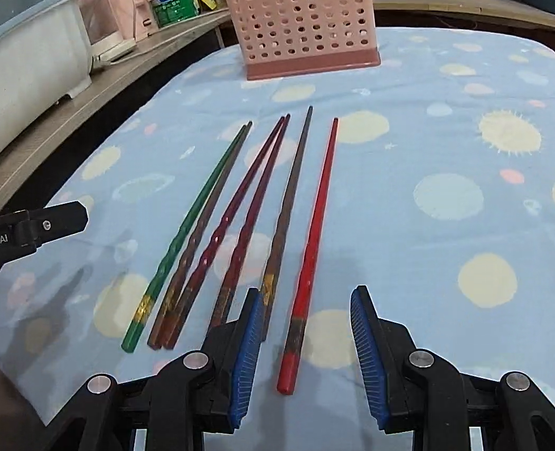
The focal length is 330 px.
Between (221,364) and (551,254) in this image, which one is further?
(551,254)

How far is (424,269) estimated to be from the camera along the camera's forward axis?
16.9 centimetres

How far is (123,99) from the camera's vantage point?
1.549ft

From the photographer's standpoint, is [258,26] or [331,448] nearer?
[331,448]

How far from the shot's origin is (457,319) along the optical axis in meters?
0.14

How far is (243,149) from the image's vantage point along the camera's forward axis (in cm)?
29.9

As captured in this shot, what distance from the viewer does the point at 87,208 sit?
0.31 metres

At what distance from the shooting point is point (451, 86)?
296mm

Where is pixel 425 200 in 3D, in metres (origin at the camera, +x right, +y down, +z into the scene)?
(0.098, -0.016, 0.201)

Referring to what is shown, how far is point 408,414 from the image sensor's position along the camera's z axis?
62 millimetres

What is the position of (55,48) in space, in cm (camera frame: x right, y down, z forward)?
(-35.8, -27.1, 37.1)

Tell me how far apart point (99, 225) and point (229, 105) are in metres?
0.21

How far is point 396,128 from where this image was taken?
0.26m

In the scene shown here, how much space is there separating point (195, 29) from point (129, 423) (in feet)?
2.19

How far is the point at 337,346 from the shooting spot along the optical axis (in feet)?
0.51

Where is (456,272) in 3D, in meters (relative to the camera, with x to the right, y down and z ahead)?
(0.098, 0.027, 0.161)

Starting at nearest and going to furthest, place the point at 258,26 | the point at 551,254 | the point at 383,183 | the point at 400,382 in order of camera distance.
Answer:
the point at 400,382, the point at 551,254, the point at 383,183, the point at 258,26

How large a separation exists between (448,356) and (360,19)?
0.38 meters

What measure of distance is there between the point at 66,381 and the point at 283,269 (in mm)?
172

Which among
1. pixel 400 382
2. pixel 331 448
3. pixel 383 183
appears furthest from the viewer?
pixel 383 183

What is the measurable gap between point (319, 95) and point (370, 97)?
58 mm

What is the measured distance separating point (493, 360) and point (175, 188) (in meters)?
0.27
